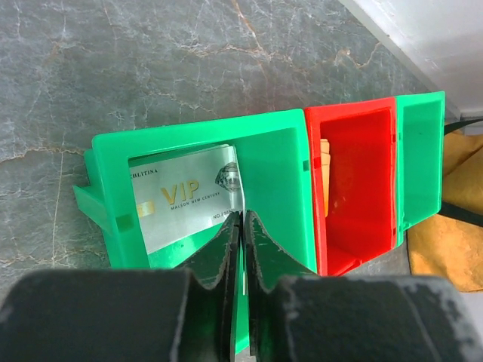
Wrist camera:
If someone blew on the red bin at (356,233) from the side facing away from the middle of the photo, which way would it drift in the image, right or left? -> left
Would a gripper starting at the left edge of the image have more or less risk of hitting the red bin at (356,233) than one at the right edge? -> less
